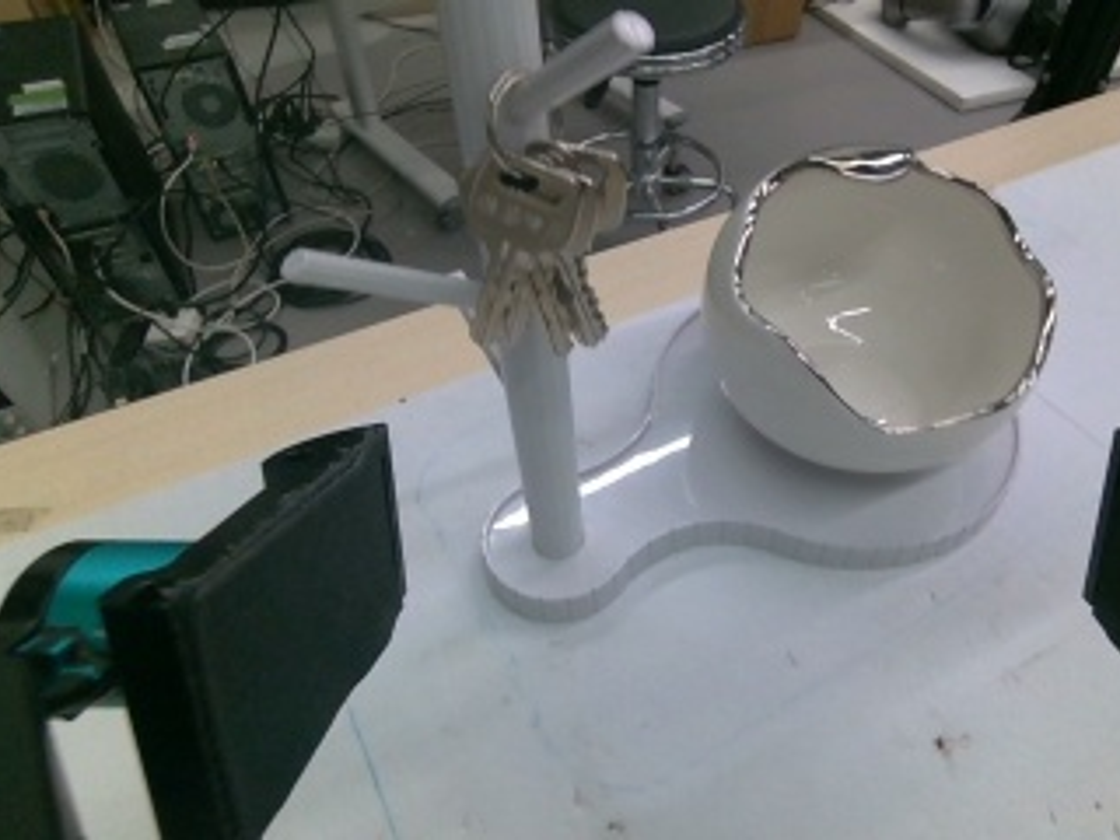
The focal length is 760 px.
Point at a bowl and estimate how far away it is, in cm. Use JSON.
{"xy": [876, 306], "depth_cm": 35.2}
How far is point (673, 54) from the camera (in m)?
1.129
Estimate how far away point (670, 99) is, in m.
1.951
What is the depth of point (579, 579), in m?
0.284
